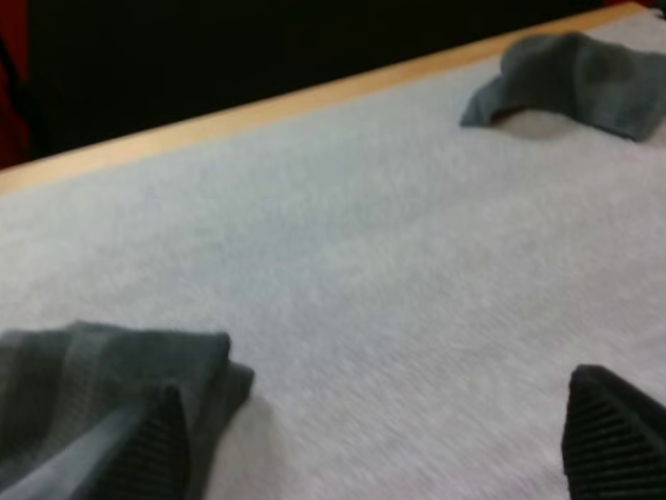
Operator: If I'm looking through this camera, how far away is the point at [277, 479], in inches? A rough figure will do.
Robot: The depth is 16 in.
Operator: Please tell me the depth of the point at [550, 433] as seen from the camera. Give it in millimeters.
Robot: Maybe 420 mm.
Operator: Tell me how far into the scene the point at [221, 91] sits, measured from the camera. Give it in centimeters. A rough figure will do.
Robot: Estimated at 112 cm.
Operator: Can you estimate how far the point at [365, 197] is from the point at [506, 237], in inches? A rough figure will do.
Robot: That's roughly 6 in.
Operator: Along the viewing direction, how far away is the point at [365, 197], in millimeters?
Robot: I'd estimate 639 mm.
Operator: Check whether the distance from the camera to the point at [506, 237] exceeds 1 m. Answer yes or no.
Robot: no
